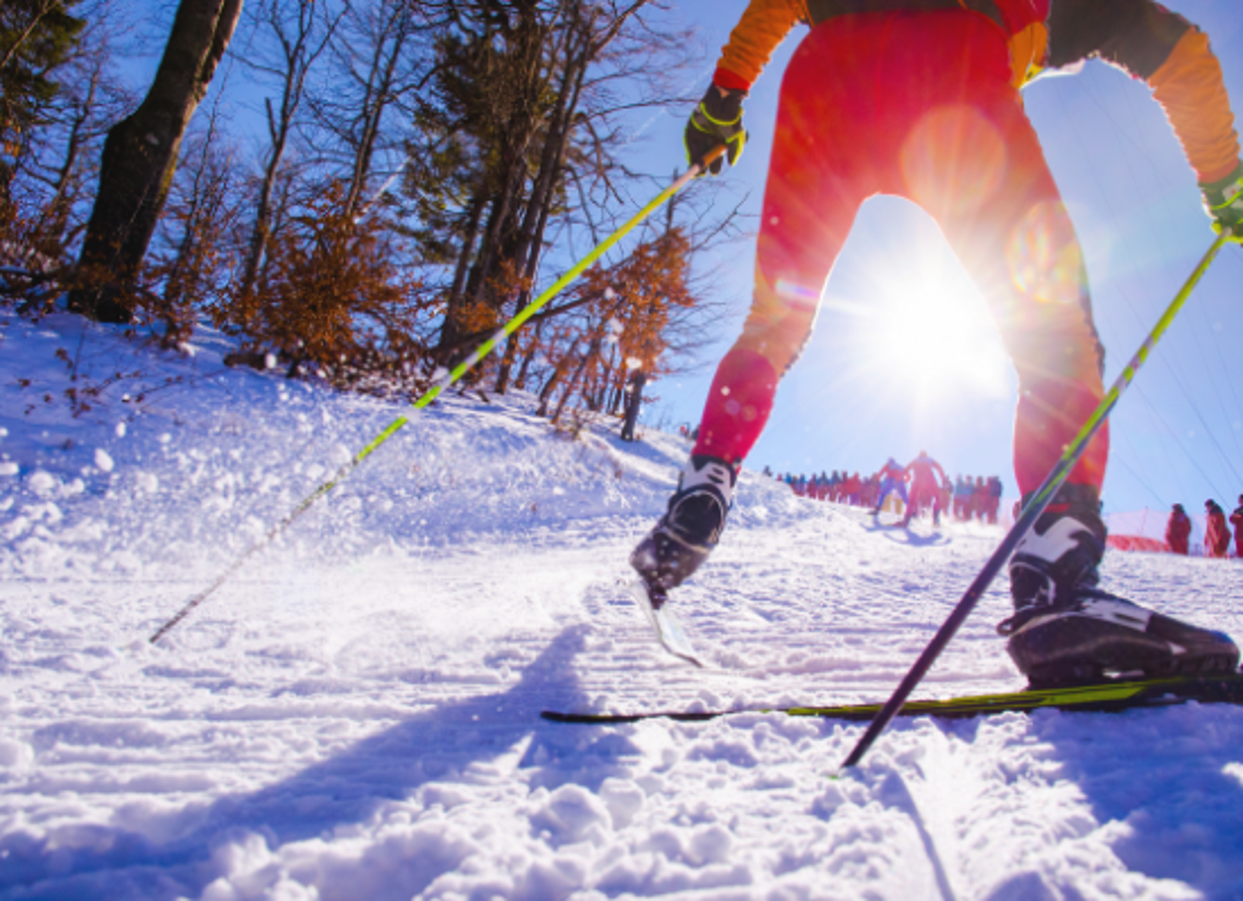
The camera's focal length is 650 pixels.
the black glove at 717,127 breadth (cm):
10.9
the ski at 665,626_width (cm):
4.0
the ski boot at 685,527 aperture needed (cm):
9.0
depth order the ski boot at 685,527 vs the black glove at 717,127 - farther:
black glove
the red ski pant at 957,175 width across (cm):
44.5
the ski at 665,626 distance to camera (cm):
101.2
